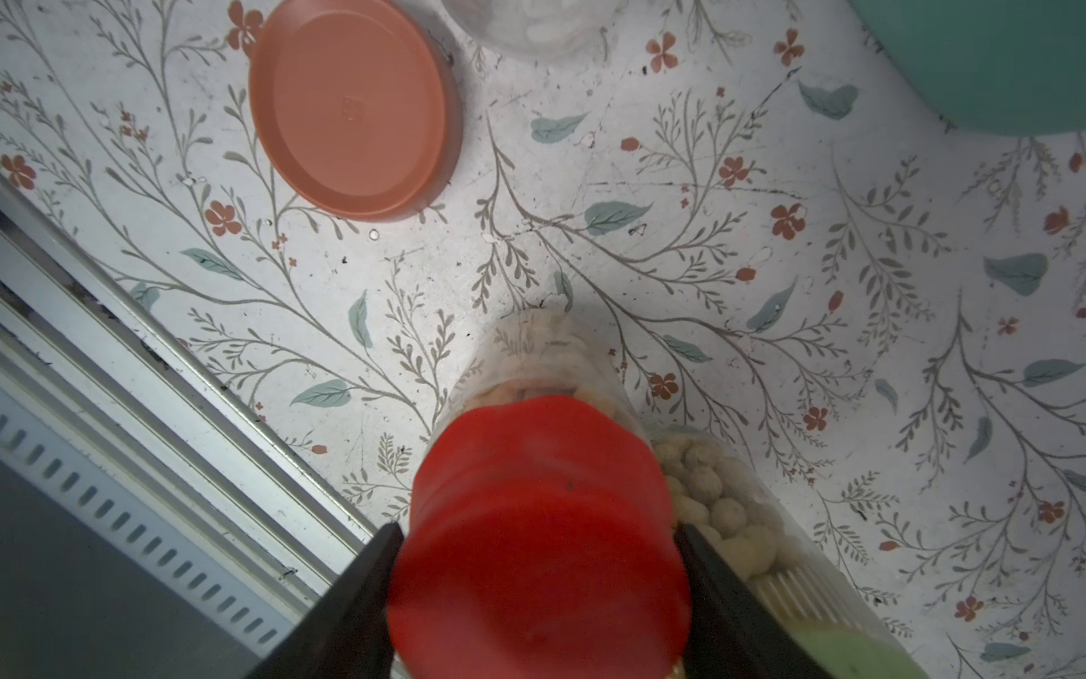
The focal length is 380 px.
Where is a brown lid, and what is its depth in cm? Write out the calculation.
Position in the image: (353, 110)
Edge pixels: (251, 110), (461, 110)
Size in pixels = 461 − 251 = 210 px
Real size ≈ 8.4 cm
Depth = focal length × real size ÷ size in pixels = 380 × 8.4 ÷ 210 = 15.2 cm
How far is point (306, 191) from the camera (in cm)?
16.1
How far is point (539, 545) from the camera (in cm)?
6.7
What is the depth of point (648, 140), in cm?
17.5
